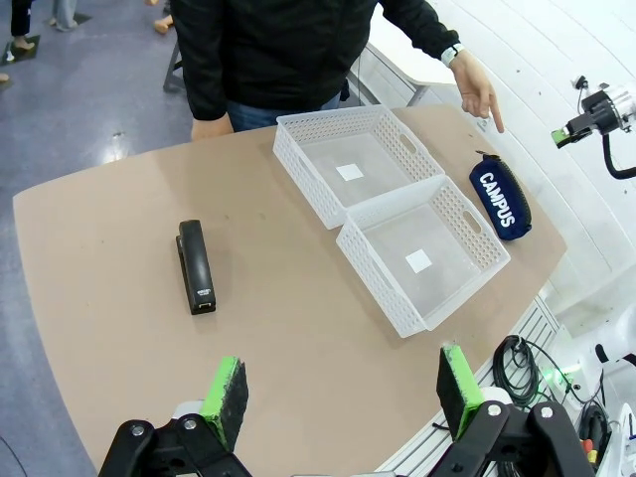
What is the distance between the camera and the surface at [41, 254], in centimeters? That's 38.1 cm.
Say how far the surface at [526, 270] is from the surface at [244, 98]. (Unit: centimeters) The distance is about 75.3 cm.
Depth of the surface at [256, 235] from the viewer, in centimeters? Around 53.3 cm.
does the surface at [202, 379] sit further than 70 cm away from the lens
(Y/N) N
